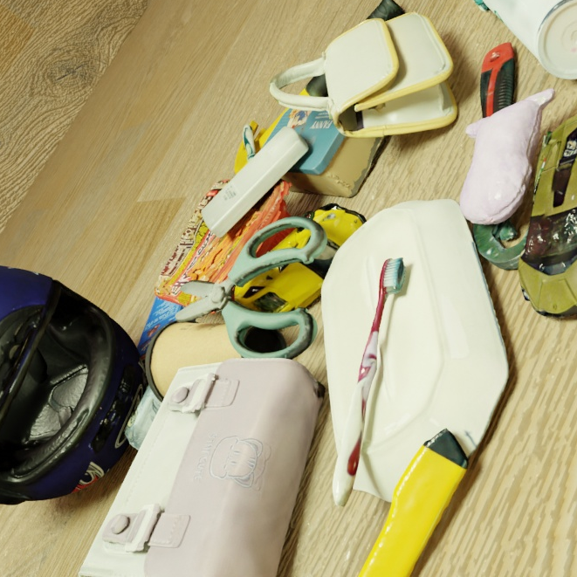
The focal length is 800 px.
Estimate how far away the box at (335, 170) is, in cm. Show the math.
Edge pixels: (271, 131), (384, 141)
Real size across the view: about 12.5 cm
Size in pixels = sqrt((384 - 271)^2 + (141 - 131)^2) = 113 px
Depth = focal length * real size / size in pixels = 800 * 12.5 / 113 = 88.5 cm
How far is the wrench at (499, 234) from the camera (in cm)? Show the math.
Edge pixels: (492, 48), (502, 269)
Real size across the view: about 18.2 cm
Size in pixels = sqrt((502 - 492)^2 + (269 - 48)^2) = 221 px
Depth = focal length * real size / size in pixels = 800 * 18.2 / 221 = 65.9 cm
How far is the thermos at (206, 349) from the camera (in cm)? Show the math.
Edge pixels: (149, 386), (280, 332)
Real size across the view: about 13.7 cm
Size in pixels = sqrt((280 - 149)^2 + (386 - 332)^2) = 142 px
Depth = focal length * real size / size in pixels = 800 * 13.7 / 142 = 77.2 cm
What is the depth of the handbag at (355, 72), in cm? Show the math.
Edge pixels: (269, 93), (453, 63)
Real size across the view: about 18.4 cm
Size in pixels = sqrt((453 - 269)^2 + (93 - 63)^2) = 186 px
Depth = focal length * real size / size in pixels = 800 * 18.4 / 186 = 79.1 cm
